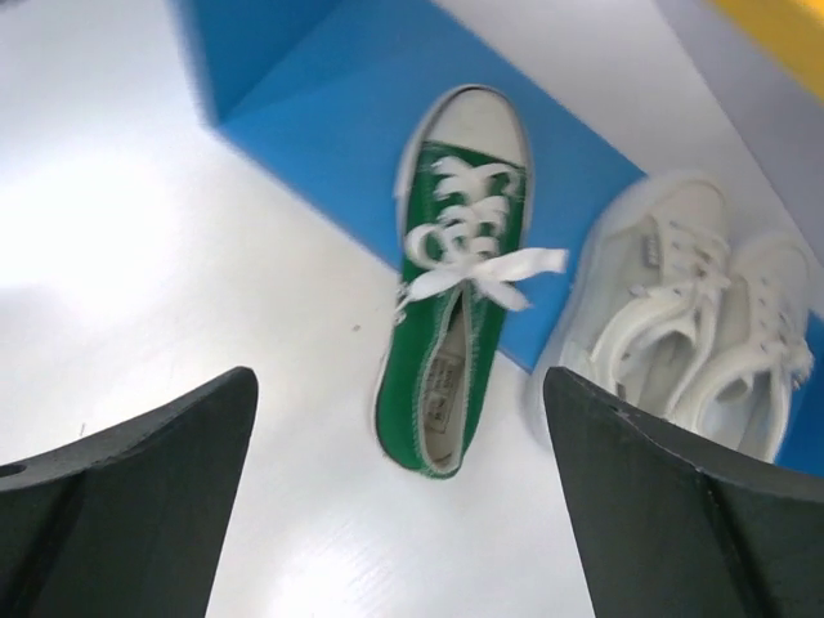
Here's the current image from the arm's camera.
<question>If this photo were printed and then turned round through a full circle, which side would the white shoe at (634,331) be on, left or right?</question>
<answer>right</answer>
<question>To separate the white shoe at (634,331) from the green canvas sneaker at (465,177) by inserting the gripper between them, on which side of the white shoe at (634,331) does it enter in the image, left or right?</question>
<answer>left</answer>
